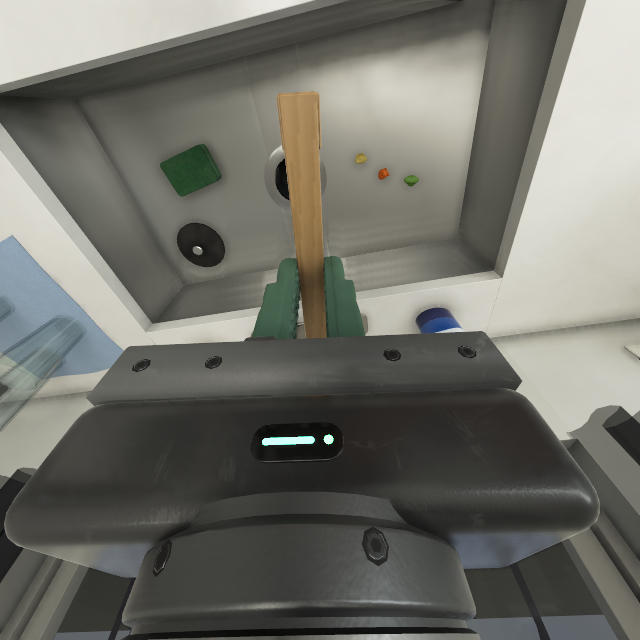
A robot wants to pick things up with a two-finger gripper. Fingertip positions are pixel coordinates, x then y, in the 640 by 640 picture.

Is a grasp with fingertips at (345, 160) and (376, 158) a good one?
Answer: Yes

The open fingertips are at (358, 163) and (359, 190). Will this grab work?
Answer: No

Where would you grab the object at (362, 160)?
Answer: [[345, 160], [376, 156]]

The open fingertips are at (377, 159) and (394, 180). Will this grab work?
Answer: Yes

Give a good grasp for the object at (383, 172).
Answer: [[370, 174], [397, 173]]

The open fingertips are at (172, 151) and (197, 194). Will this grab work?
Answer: Yes

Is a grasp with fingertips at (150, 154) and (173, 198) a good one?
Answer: No

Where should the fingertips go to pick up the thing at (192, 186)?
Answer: [[179, 146], [206, 191]]

